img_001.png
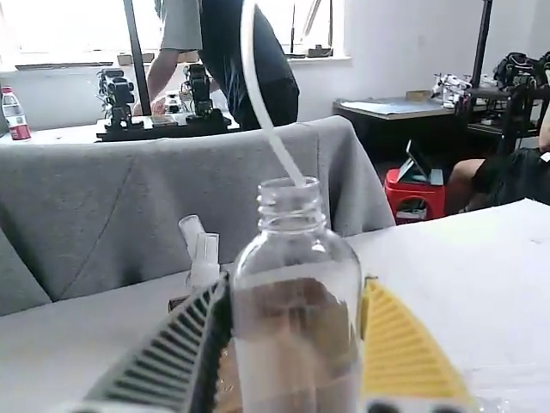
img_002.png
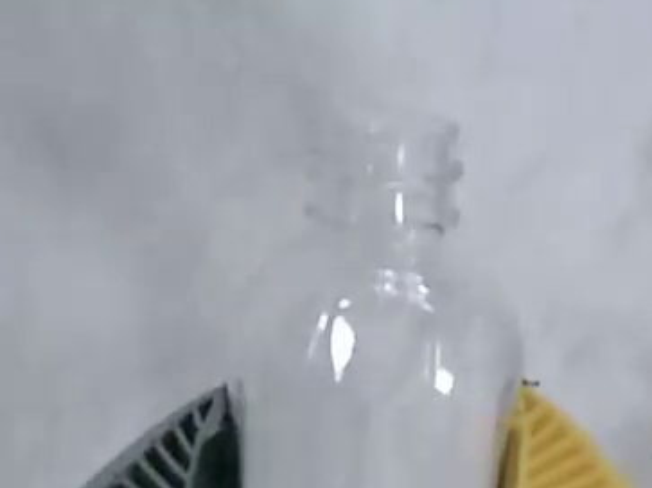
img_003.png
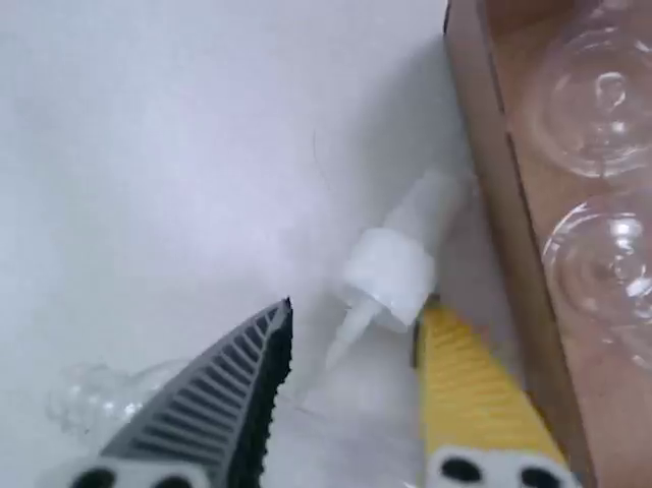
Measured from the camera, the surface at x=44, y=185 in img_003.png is 0.163 metres away.
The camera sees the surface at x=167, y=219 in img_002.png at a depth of 0.168 metres.
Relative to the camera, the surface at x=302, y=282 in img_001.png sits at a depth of 0.110 metres.
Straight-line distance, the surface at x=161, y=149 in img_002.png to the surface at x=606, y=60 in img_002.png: 0.095 metres.
